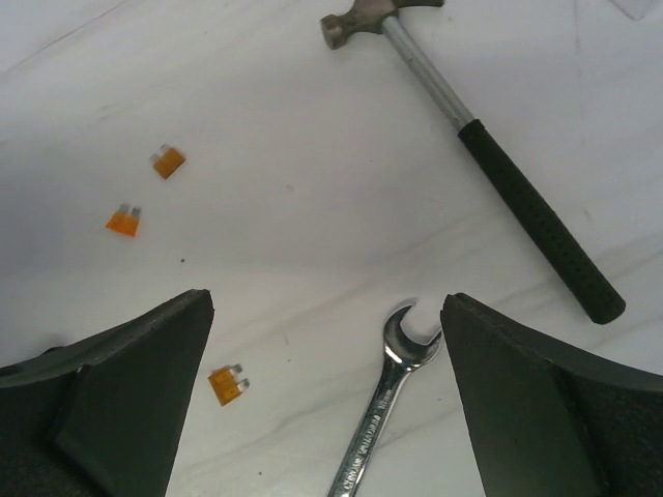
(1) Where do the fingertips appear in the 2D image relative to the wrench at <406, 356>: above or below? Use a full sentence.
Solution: The fingertips appear above the wrench at <406, 356> in the 2D image.
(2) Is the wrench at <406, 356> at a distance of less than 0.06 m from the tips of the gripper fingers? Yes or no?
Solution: no
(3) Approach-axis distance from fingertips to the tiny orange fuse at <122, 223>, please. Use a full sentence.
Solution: Projected onto the approach axis, the distance from the fingertips to the tiny orange fuse at <122, 223> comes to 0.100 m.
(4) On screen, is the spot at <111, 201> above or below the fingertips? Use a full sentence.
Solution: In the photo, the spot at <111, 201> is above the fingertips.
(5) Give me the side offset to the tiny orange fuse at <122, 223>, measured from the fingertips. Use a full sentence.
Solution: Measured sideways from the fingers, the position of the tiny orange fuse at <122, 223> is 0.132 m to the left.
